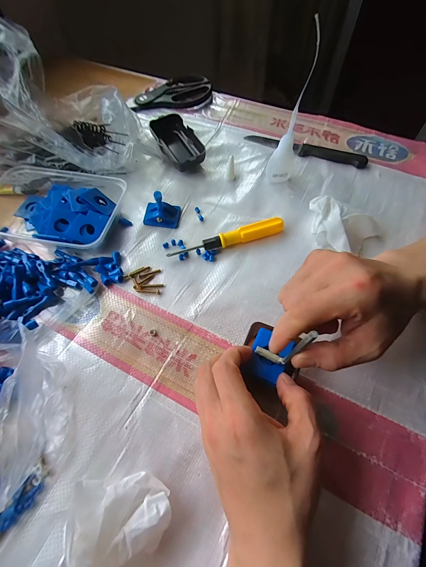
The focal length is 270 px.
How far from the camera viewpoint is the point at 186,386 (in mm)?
264

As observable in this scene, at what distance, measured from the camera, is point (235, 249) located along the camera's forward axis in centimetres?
33.5

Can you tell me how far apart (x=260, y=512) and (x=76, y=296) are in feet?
0.886

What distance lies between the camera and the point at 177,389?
0.865 ft

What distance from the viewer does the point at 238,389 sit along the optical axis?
0.199m

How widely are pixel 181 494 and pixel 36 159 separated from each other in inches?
16.48

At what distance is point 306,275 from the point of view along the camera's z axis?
21.8 centimetres

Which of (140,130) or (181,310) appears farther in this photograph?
(140,130)

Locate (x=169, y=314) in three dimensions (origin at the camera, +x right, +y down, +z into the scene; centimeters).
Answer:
(-4.8, 3.3, 29.8)

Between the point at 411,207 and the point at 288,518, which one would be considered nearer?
the point at 288,518

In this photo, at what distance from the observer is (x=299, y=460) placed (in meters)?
0.183

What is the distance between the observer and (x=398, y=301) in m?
0.198

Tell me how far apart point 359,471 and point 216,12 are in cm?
182.2

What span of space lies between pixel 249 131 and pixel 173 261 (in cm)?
26.5

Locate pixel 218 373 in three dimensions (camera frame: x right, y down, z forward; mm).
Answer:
(4, 69, 210)

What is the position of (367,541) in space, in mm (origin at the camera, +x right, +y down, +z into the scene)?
(116, 194, 205)

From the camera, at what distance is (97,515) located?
19.8 centimetres

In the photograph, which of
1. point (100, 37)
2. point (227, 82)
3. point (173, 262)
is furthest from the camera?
point (227, 82)

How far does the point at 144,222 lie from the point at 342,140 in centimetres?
33.2

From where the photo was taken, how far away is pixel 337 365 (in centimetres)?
19.8

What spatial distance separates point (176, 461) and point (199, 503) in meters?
0.035

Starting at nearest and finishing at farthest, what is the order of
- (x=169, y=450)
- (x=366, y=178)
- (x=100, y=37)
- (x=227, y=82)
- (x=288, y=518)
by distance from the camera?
(x=288, y=518), (x=169, y=450), (x=366, y=178), (x=100, y=37), (x=227, y=82)

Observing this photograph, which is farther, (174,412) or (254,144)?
(254,144)
